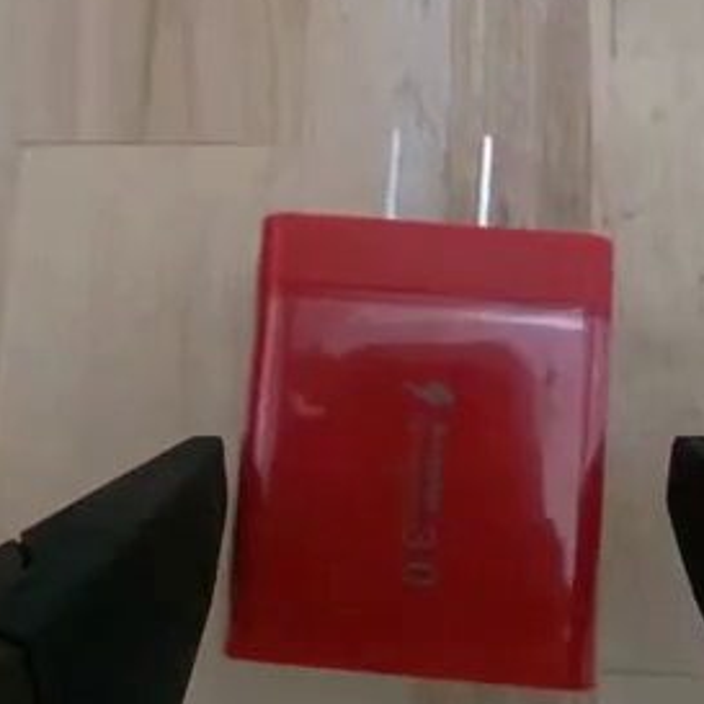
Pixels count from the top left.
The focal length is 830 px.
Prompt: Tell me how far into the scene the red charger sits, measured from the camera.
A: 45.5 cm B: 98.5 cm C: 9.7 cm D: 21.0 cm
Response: C

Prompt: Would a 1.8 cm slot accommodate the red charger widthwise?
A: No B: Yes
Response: A

